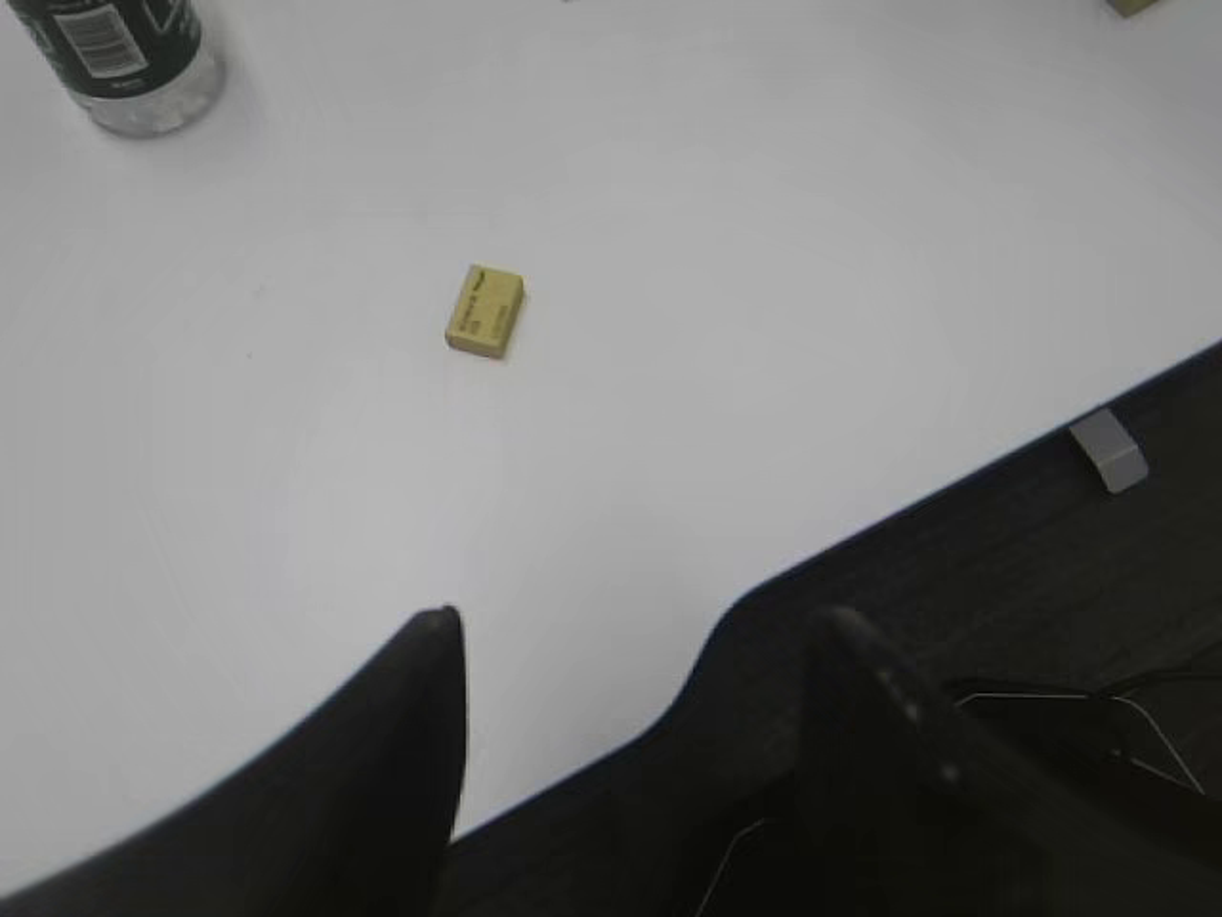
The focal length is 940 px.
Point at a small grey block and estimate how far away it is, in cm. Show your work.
Position in the image: (1108, 447)
Edge pixels: (1090, 464), (1131, 436)
Size in pixels = √((1131 − 1090)² + (464 − 436)²) = 50 px
Actual size ≈ 5.6 cm
Depth = focal length × actual size ÷ size in pixels = 940 × 5.6 ÷ 50 = 105.3 cm
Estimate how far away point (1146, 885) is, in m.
0.06
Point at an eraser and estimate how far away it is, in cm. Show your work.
Position in the image: (484, 310)
Edge pixels: (472, 353), (500, 270)
Size in pixels = √((500 − 472)² + (353 − 270)²) = 88 px
Actual size ≈ 3.5 cm
Depth = focal length × actual size ÷ size in pixels = 940 × 3.5 ÷ 88 = 37.4 cm
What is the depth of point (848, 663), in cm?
10.0
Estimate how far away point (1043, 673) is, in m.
0.97
